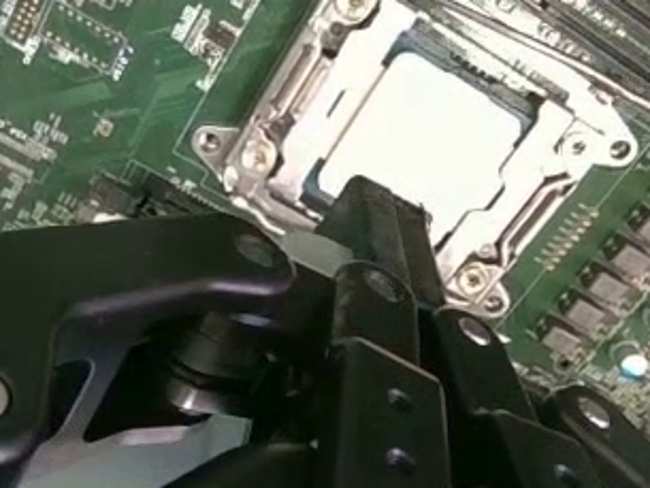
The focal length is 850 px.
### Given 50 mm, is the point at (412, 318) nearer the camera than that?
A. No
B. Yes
A

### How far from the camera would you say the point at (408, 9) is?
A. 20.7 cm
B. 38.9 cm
A

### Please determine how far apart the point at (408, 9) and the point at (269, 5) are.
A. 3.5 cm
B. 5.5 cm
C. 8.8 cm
A

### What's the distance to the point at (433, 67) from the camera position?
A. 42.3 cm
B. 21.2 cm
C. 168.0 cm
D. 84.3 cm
B

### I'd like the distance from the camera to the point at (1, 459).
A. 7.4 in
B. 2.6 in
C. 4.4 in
B

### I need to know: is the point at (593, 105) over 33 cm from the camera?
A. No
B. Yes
A

